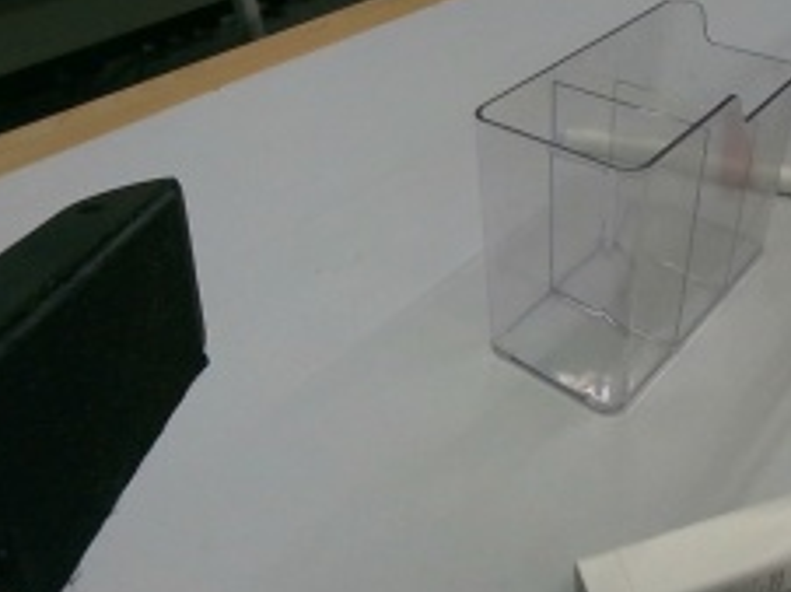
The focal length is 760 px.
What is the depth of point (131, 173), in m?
0.421
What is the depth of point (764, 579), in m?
0.204
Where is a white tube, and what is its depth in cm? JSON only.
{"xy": [722, 565], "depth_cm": 20.3}
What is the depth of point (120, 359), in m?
0.075
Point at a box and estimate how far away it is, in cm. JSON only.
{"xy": [635, 141], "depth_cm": 30.0}
